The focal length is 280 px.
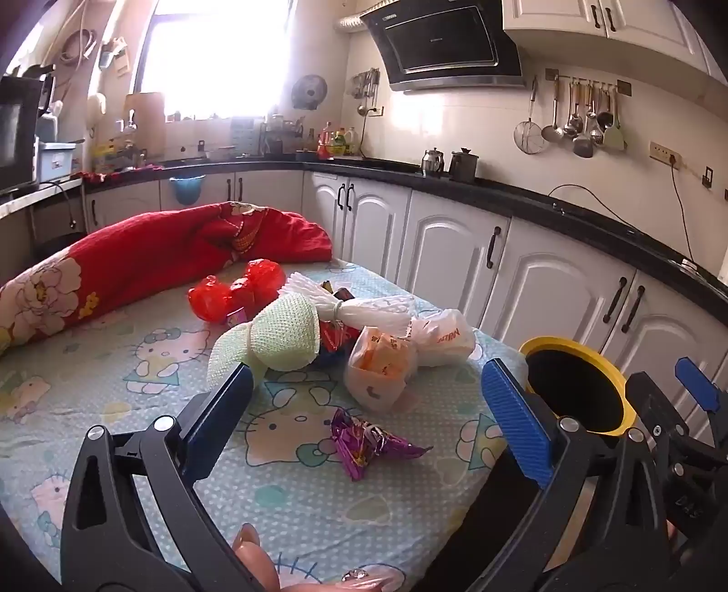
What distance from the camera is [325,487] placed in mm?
168

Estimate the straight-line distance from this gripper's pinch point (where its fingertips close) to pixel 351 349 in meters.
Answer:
0.14

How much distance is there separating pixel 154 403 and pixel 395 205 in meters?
1.00

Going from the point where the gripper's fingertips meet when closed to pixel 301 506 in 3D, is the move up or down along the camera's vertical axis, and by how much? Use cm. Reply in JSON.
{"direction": "down", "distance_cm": 11.7}

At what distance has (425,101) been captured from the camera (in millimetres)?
1387

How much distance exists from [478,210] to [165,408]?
0.86 metres

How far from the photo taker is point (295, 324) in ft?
0.73

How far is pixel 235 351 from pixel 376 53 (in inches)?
89.56

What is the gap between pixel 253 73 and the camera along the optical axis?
145.5 cm

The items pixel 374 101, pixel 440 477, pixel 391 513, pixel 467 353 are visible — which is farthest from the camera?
pixel 374 101

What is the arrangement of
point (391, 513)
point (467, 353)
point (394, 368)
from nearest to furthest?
point (391, 513) → point (394, 368) → point (467, 353)

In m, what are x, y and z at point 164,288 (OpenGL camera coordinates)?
(-0.321, 0.003, -0.371)

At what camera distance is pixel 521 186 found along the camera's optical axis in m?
1.10

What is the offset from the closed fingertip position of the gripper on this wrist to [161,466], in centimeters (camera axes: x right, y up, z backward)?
(-4.9, -0.9, 8.6)

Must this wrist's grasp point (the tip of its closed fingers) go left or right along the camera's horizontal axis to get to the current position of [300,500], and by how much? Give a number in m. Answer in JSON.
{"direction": "left", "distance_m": 0.045}

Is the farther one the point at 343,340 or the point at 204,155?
the point at 204,155

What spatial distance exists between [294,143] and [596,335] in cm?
205.1

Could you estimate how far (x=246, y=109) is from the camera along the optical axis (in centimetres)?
155.7

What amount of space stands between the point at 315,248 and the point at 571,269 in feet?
2.08

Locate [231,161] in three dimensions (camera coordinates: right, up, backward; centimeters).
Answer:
(-82.9, 80.9, -149.1)

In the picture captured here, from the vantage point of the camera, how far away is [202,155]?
4.901 ft

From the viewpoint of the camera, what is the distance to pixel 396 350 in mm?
245

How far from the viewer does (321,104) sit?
184.3 cm

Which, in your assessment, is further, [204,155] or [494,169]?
[204,155]

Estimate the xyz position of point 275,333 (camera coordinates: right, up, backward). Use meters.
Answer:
(-0.071, -0.035, -0.219)

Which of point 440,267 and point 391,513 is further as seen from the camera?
point 440,267

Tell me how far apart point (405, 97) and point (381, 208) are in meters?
1.01
